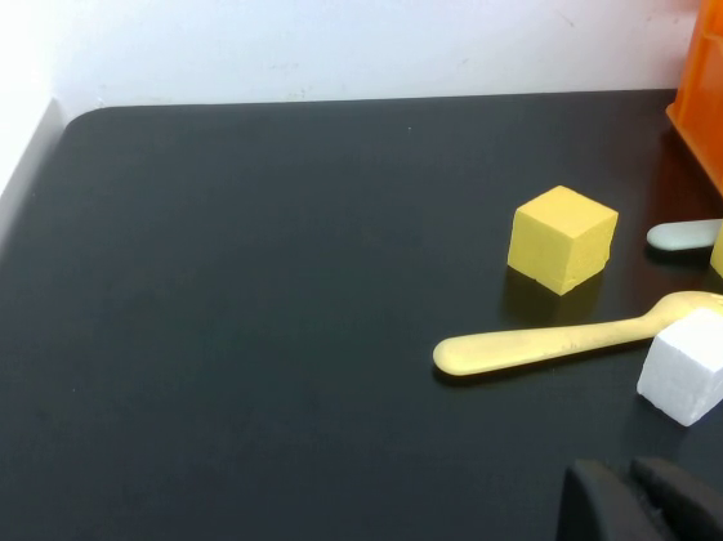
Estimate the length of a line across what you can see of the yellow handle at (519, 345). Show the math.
True span ~ 10.2 cm
Opposite edges: (434, 360), (652, 324)
Apparent span = sqrt((652 - 434)**2 + (360 - 324)**2) = 221 px
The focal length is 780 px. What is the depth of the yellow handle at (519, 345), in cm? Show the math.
Distance = focal length * true span / apparent span = 780 * 10.2 / 221 = 36.0 cm
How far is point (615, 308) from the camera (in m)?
0.373
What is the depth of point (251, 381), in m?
0.345
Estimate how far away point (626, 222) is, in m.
0.426
